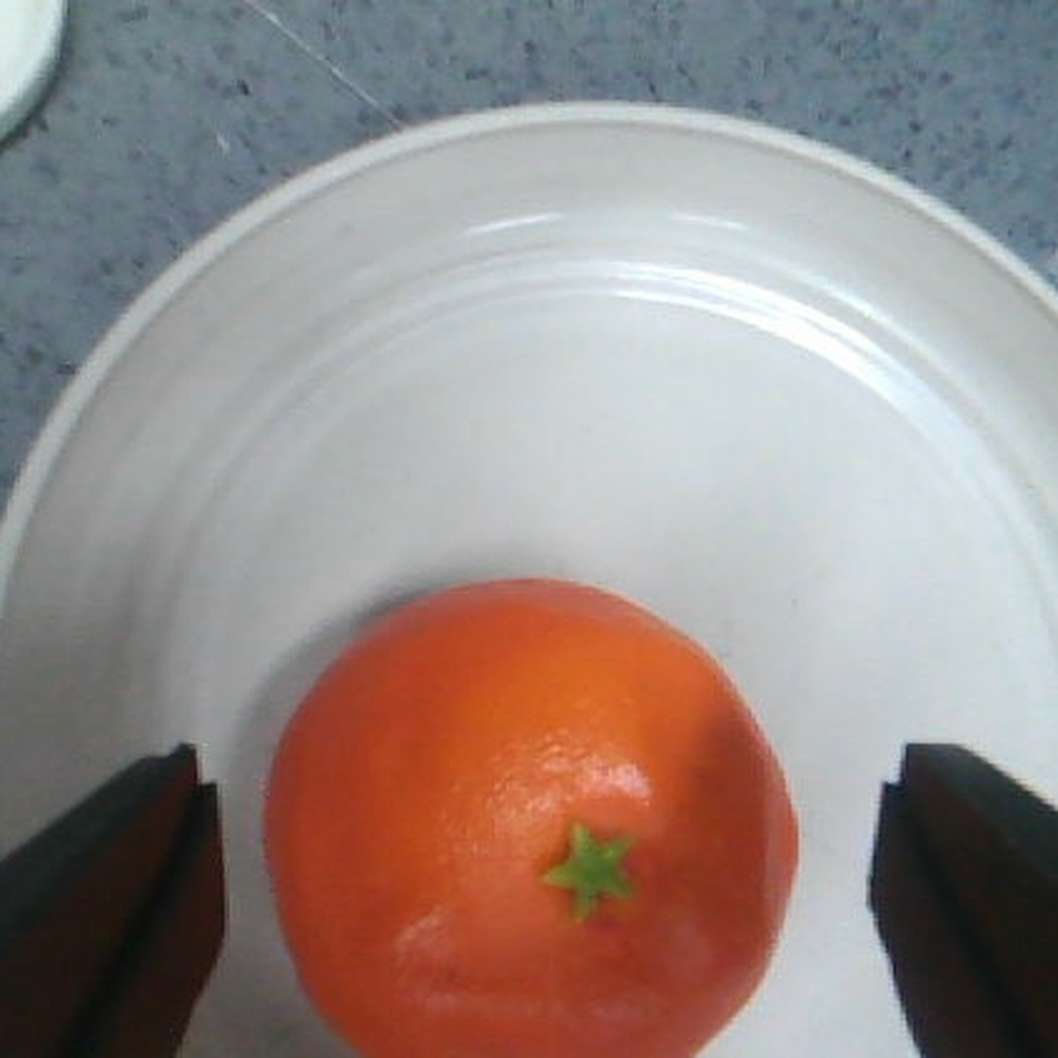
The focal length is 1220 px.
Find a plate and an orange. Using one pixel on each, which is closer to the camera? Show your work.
Plate: at (674, 360), depth ≈ 21.9 cm
Orange: at (535, 837), depth ≈ 14.0 cm
Depths: 14.0 < 21.9
Closer: orange
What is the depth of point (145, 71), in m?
0.219
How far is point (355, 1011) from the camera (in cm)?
14.3
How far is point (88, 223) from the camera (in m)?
0.210
